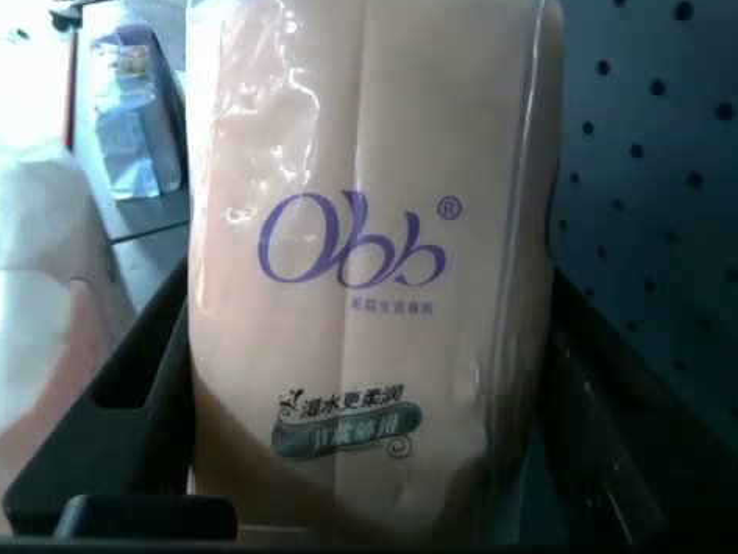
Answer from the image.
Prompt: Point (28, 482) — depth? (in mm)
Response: 65mm

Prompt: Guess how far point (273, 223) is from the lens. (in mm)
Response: 80mm

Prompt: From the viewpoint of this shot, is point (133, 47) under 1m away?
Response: yes

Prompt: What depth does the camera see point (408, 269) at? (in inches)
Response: 3.2in

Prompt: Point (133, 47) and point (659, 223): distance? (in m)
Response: 0.571m

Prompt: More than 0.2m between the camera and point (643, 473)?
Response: no

